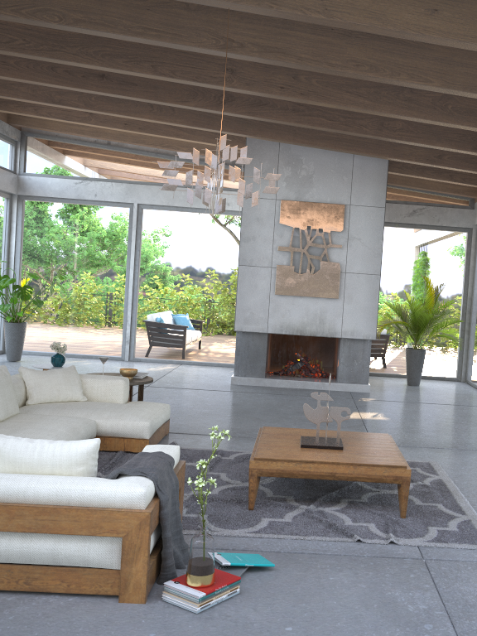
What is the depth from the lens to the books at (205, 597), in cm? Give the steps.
Opposite edges: (163, 589), (238, 590)
Actual size across the view: about 35.2 cm
Size in pixels = sqrt((238 - 163)^2 + (590 - 589)^2) = 75 px
Focal length: about 730 px
Distance = focal length * actual size / size in pixels = 730 * 35.2 / 75 = 342.6 cm
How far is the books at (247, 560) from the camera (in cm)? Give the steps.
Opposite edges: (214, 559), (269, 560)
Actual size across the view: about 28.4 cm
Size in pixels = sqrt((269 - 214)^2 + (560 - 559)^2) = 55 px
Distance = focal length * actual size / size in pixels = 730 * 28.4 / 55 = 376.9 cm
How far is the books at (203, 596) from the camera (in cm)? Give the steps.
Opposite edges: (163, 587), (238, 589)
Actual size across the view: about 34.9 cm
Size in pixels = sqrt((238 - 163)^2 + (589 - 587)^2) = 75 px
Distance = focal length * actual size / size in pixels = 730 * 34.9 / 75 = 339.7 cm
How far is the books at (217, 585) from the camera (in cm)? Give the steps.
Opposite edges: (166, 588), (240, 577)
Actual size across the view: about 34.9 cm
Size in pixels = sqrt((240 - 166)^2 + (588 - 577)^2) = 75 px
Distance = focal length * actual size / size in pixels = 730 * 34.9 / 75 = 339.7 cm
